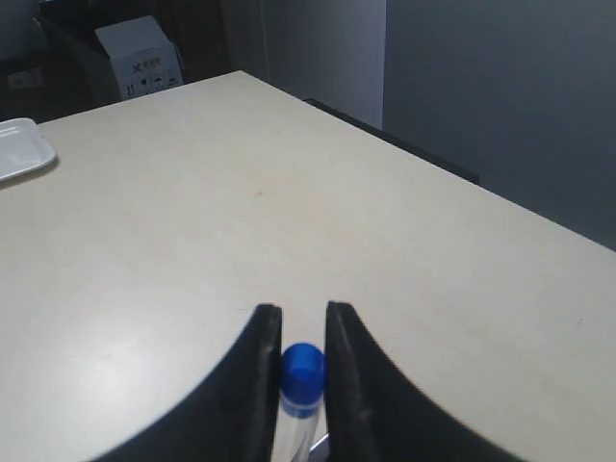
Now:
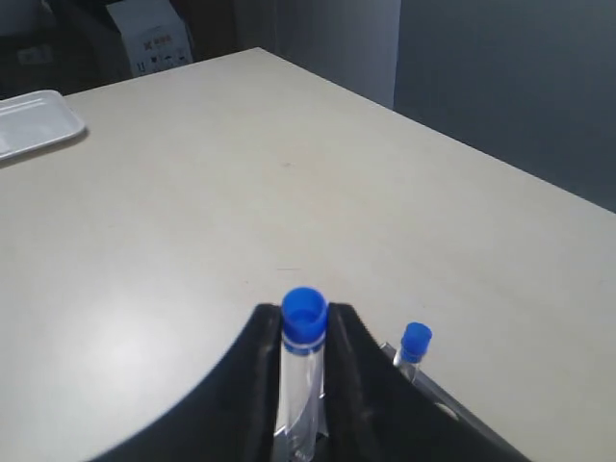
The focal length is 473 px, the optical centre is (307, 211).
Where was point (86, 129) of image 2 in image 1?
[56, 158]
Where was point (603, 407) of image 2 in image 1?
out of view
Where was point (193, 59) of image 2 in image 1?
[183, 80]
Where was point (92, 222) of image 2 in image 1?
[51, 261]
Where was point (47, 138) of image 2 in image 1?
[15, 169]
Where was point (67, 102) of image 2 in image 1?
[41, 130]
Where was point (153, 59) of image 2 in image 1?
[143, 81]
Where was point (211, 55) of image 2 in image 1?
[202, 76]
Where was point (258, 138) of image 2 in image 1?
[233, 165]
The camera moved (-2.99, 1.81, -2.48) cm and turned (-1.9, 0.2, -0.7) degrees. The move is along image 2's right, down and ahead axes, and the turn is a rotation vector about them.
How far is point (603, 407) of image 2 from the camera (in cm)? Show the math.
Same point in image 1: out of view, so can't triangulate
Depth ~ 30.5 cm
